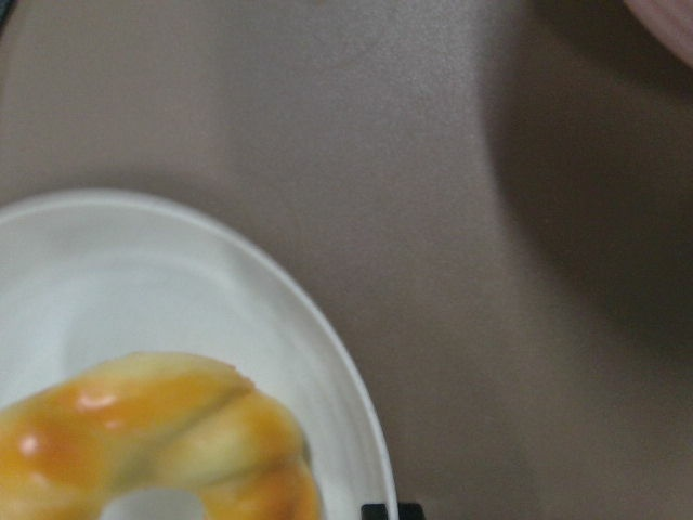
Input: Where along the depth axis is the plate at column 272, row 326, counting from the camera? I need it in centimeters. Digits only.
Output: 16.8
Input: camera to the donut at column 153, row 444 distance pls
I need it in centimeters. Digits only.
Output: 14.9
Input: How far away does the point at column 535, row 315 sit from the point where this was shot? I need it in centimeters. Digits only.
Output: 15.6
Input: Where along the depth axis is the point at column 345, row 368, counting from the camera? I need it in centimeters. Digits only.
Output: 16.2
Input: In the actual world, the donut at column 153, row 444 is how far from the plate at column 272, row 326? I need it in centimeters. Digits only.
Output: 5.0
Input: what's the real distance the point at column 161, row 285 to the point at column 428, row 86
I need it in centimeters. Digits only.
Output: 11.3
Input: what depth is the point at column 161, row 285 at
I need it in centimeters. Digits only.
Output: 17.5
